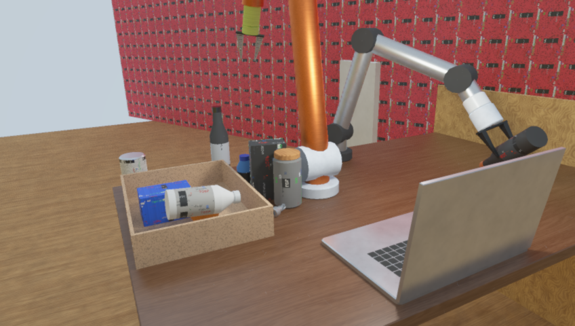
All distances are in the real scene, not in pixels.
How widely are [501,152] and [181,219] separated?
893 mm

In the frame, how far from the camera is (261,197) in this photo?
3.011 ft

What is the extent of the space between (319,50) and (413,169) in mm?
542

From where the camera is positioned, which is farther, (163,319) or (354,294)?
(354,294)

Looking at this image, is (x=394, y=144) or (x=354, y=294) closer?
(x=354, y=294)

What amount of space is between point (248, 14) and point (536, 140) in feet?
3.17

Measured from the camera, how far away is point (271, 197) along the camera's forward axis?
3.567 feet

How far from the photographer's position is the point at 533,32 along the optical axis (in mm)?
2431

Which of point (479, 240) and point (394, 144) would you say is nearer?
point (479, 240)

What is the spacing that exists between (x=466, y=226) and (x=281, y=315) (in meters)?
0.34

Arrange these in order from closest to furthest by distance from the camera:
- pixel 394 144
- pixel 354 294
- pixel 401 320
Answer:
pixel 401 320
pixel 354 294
pixel 394 144

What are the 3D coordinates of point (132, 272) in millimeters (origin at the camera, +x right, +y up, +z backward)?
(-306, -216, -763)

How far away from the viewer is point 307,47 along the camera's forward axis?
40.40 inches

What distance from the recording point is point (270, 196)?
1086mm

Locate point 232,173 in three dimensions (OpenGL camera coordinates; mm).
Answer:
(-157, -30, -1109)

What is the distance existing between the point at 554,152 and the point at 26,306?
1920 mm

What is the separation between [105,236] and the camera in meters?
2.18

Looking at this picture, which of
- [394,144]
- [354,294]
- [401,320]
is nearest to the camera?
[401,320]

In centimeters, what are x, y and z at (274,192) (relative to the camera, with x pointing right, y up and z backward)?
(-3.4, -7.9, -103.4)

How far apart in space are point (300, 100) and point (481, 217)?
564mm

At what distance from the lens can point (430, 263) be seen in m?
0.64

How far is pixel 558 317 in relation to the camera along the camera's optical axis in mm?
1423

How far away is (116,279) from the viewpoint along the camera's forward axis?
178.1 cm
